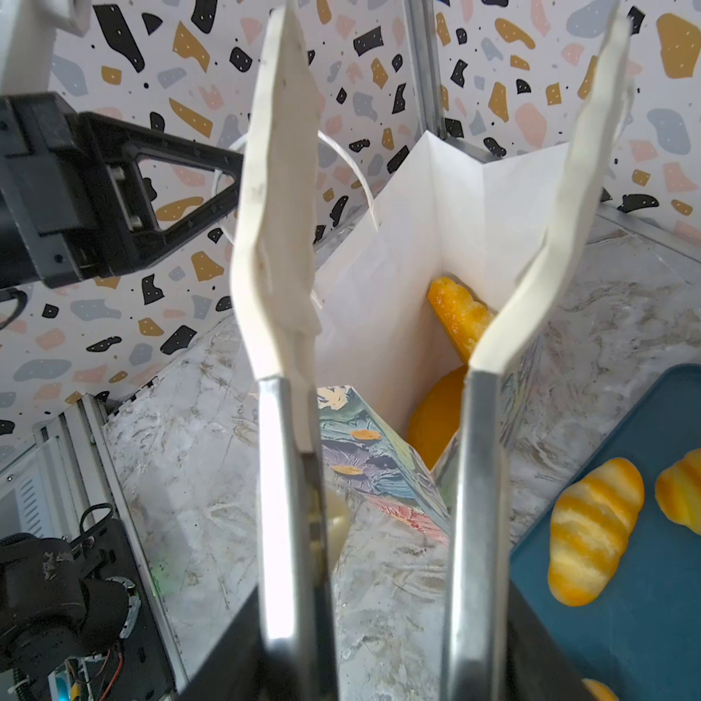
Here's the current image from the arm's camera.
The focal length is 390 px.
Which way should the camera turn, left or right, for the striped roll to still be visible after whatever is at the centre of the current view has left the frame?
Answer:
right
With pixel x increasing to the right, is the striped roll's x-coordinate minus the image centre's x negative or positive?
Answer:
positive
